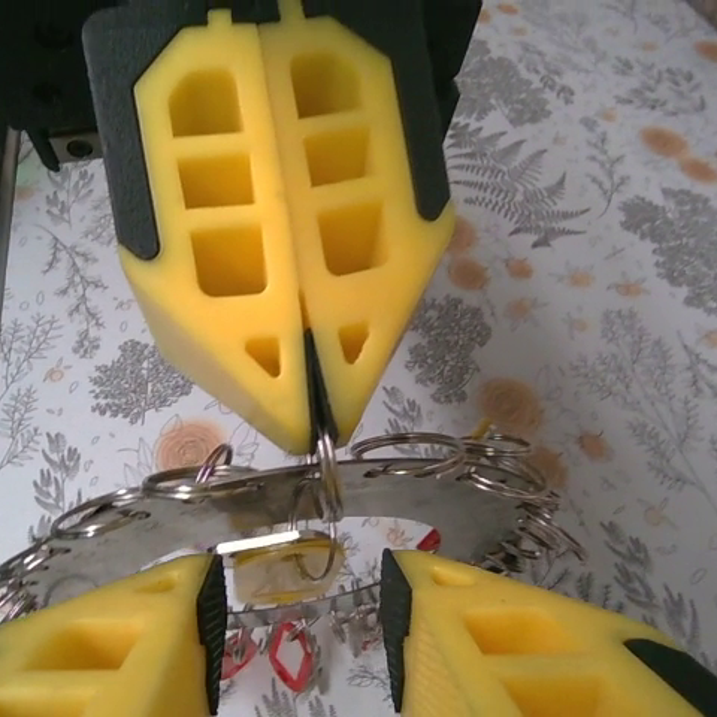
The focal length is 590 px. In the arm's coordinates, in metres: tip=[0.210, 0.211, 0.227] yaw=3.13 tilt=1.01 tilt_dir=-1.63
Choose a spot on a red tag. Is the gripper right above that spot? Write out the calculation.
Red tag: pixel (298, 683)
Going straight down, the gripper lands at: (271, 681)
Gap right in the picture ~ 0.012 m
Gap up in the picture ~ -0.001 m
Picture right, in the arm's axes = (cos(yaw), sin(yaw)) = (cos(3.13), sin(3.13)) = (-1.000, 0.012)
Picture up, in the arm's axes = (-sin(yaw), cos(yaw)) = (-0.012, -1.000)
Move = gap right * picture right + gap up * picture up = 0.012 * (-1.000, 0.012) + (-0.001) * (-0.012, -1.000) = (-0.012, 0.001) m
New position = tip + move = (0.210, 0.211) + (-0.012, 0.001) = (0.198, 0.212) m
Distance to move = sqrt((-0.012)**2 + 0.001**2) = 0.012 m
Lined up (within 0.02 m)? 0.012 < 0.02, so yes
